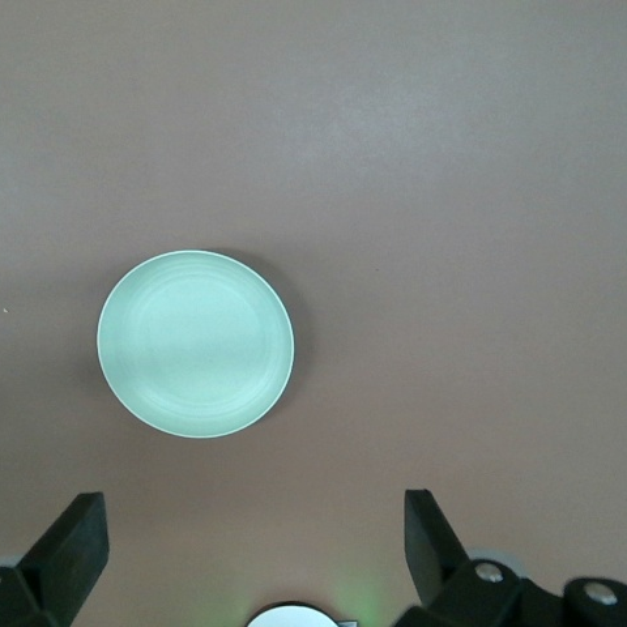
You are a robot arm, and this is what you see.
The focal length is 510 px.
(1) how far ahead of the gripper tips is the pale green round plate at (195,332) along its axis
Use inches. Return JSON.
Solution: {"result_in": 16.9}
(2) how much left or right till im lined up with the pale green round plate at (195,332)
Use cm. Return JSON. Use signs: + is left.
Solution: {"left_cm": 9.5}
